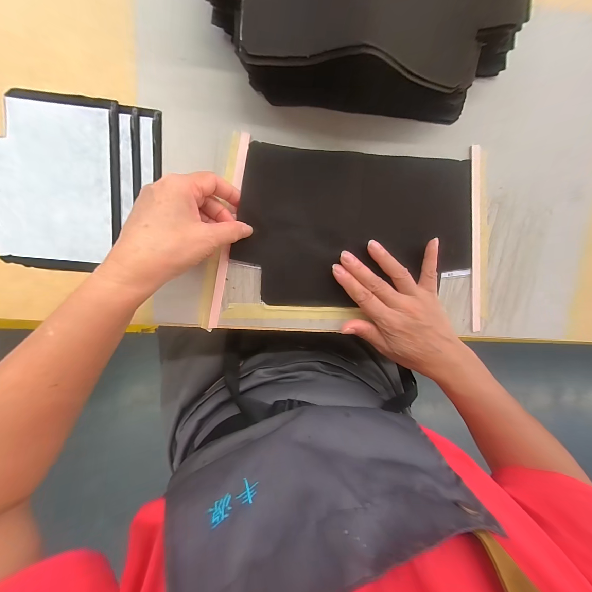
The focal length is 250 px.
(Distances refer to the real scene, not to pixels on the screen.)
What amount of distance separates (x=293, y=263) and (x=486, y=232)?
0.774ft

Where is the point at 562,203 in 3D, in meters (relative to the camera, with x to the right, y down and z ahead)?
(0.314, -0.110, 0.300)

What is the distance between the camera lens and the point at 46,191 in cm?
26.4

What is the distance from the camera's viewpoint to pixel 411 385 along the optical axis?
42.7 centimetres

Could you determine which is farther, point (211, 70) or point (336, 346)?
point (336, 346)

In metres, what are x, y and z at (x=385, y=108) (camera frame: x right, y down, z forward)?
(0.098, -0.206, 0.280)

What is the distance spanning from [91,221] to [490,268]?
1.516 feet

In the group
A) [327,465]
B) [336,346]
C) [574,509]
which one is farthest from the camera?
[336,346]

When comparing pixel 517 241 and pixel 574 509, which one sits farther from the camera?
pixel 517 241

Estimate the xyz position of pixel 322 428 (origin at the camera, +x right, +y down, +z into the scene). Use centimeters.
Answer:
(2.5, 12.6, 24.1)

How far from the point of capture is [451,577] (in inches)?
6.30

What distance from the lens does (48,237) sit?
0.271 meters

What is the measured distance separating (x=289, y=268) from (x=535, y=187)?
0.302 metres

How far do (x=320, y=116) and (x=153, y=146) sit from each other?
18.0 cm

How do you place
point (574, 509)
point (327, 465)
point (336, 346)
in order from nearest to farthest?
point (327, 465), point (574, 509), point (336, 346)

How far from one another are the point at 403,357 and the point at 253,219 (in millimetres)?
226

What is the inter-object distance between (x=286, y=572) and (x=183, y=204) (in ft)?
0.831

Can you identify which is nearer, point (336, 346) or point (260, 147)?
point (260, 147)

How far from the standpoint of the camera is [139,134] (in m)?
0.263

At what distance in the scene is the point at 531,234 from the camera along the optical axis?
1.020ft

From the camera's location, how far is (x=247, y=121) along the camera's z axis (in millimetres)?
271

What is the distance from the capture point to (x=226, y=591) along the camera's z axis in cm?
14.3

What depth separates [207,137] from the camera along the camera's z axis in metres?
0.271
